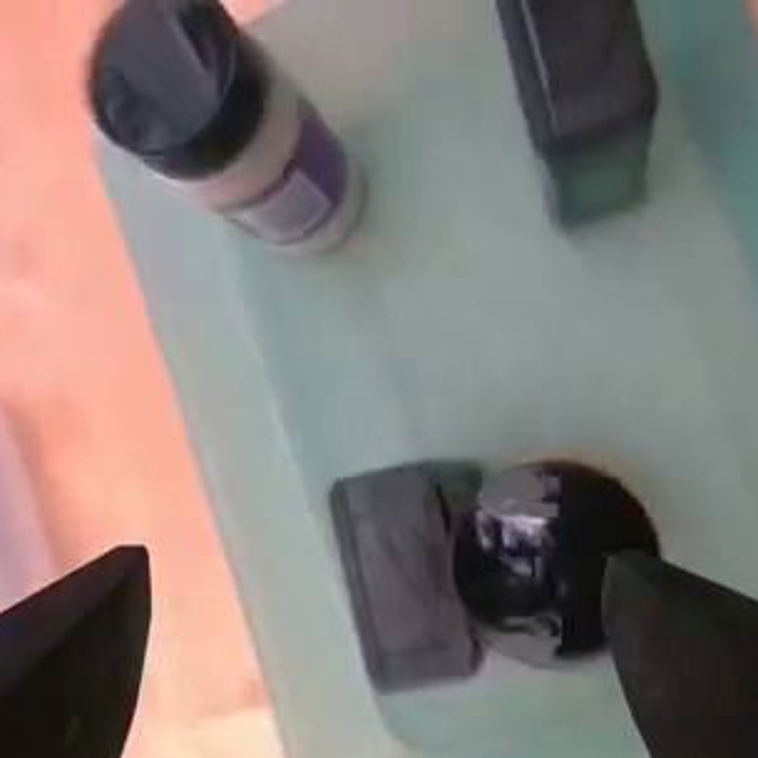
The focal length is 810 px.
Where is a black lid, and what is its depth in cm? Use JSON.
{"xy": [180, 65], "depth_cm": 20.0}
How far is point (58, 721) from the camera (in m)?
0.078
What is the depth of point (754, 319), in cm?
25.5
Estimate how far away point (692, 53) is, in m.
0.262
